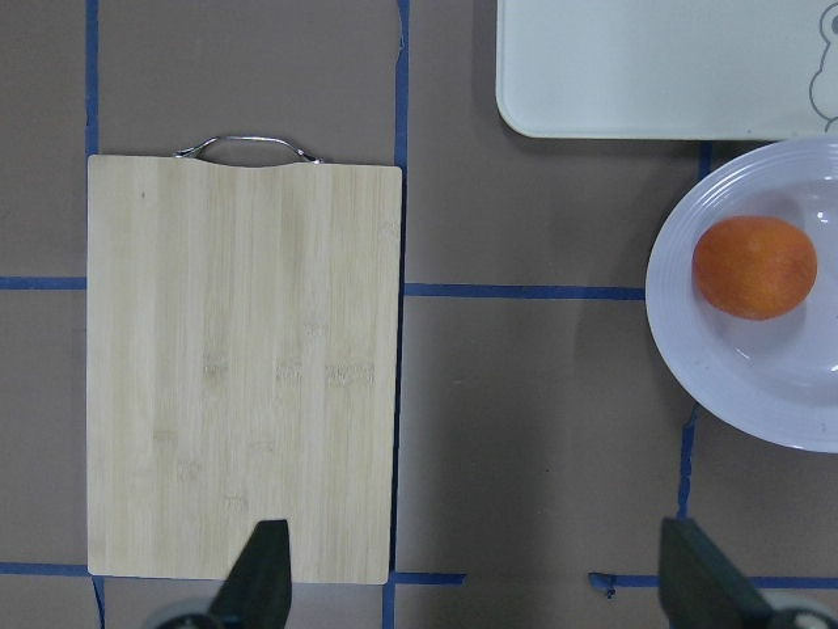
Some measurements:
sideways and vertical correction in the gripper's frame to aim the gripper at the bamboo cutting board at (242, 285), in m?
left: 0.153 metres and up: 0.047 metres
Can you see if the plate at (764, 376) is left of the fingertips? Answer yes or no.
no
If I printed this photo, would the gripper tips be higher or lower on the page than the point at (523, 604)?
higher
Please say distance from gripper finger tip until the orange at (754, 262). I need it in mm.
365 millimetres
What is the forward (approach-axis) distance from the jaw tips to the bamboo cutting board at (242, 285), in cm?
31.2 centimetres
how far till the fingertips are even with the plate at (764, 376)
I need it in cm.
32.8 centimetres
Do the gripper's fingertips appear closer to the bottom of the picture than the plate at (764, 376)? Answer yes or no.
yes
